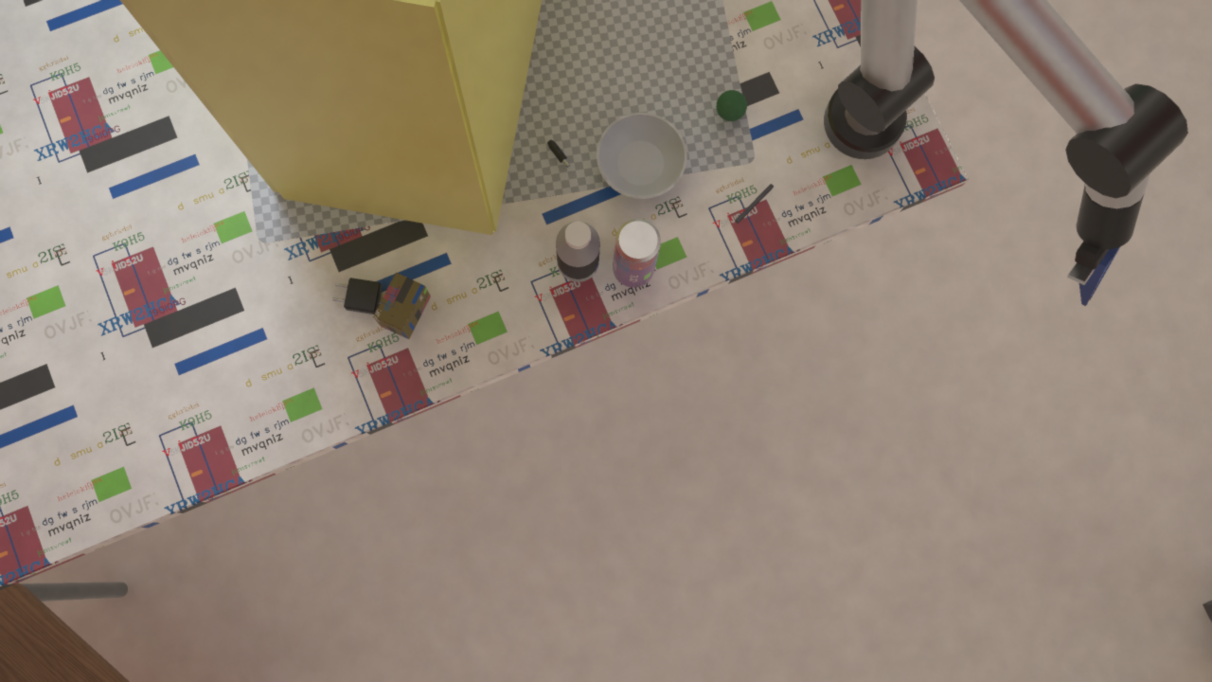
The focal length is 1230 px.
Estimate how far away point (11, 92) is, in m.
1.58
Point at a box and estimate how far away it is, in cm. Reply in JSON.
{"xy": [401, 305], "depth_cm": 147.9}
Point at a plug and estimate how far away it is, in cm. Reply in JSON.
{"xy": [361, 296], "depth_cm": 152.2}
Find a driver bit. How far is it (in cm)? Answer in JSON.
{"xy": [755, 203], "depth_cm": 156.8}
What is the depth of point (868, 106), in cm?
145.0
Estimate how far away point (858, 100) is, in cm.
146.1
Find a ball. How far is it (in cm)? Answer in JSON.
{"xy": [731, 105], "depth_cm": 155.7}
